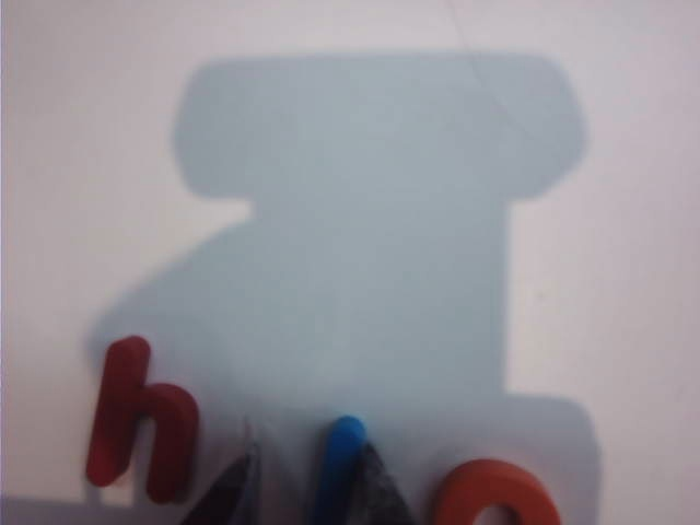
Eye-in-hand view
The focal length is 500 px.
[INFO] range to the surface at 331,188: 102 millimetres.
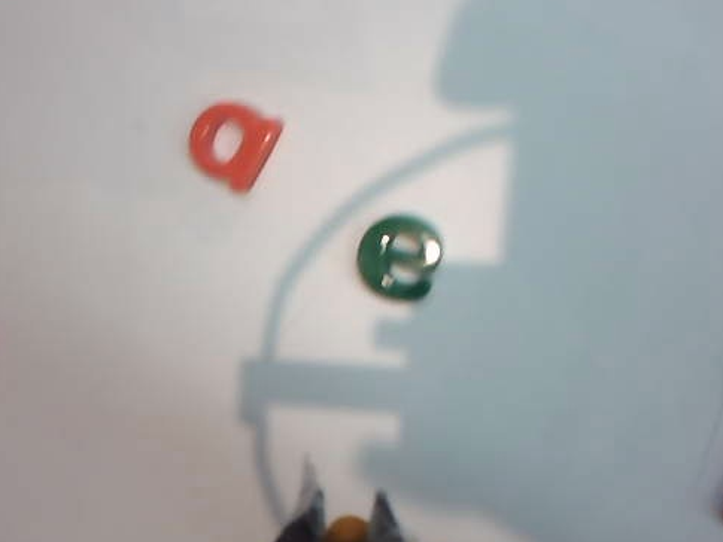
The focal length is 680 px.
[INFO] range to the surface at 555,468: 184 millimetres.
